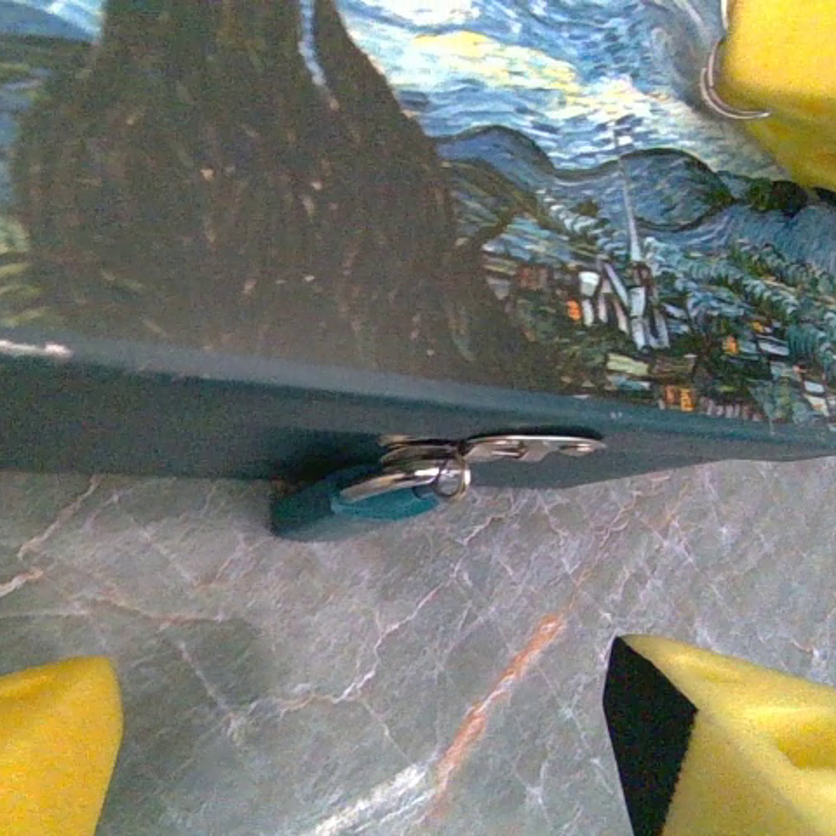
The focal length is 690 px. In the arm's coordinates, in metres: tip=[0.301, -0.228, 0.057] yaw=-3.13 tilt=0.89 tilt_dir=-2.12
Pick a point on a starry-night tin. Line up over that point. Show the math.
Starry-night tin: at (256, 192)
Spot straight below the gripper: (231, 655)
Offset right in the picture ≈ -0.029 m (as if seen from straight overhead; perspective puts the point's pixel right of the landing spot)
Offset up in the picture ≈ 0.049 m
Picture right, in the arm's axes = (cos(yaw), sin(yaw)) = (cos(-3.13), sin(-3.13)) = (-1.000, -0.012)
Picture up, in the arm's axes = (-sin(yaw), cos(yaw)) = (0.012, -1.000)
Move = offset right × picture right + offset up × picture up = -0.029 × (-1.000, -0.012) + 0.049 × (0.012, -1.000) = (0.030, -0.049) m
Goal = tip + move = (0.301, -0.228) + (0.030, -0.049) = (0.331, -0.277) m
Distance to move = √(0.030² + (-0.049)²) = 0.057 m
Lined up before moving (within 0.02 m)? 0.057 ≥ 0.02, so no
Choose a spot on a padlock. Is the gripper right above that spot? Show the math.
Padlock: at (364, 498)
Spot straight below the gripper: (231, 655)
Offset right in the picture ≈ 0.008 m
Offset up in the picture ≈ 0.027 m
Picture right, in the arm's axes = (cos(yaw), sin(yaw)) = (cos(-3.13), sin(-3.13)) = (-1.000, -0.012)
Picture up, in the arm's axes = (-sin(yaw), cos(yaw)) = (0.012, -1.000)
Move = offset right × picture right + offset up × picture up = 0.008 × (-1.000, -0.012) + 0.027 × (0.012, -1.000) = (-0.008, -0.027) m
Goal = tip + move = (0.301, -0.228) + (-0.008, -0.027) = (0.293, -0.255) m
Distance to move = √((-0.008)² + (-0.027)²) = 0.028 m
Lined up (within 0.02 m)? 0.028 ≥ 0.02, so no
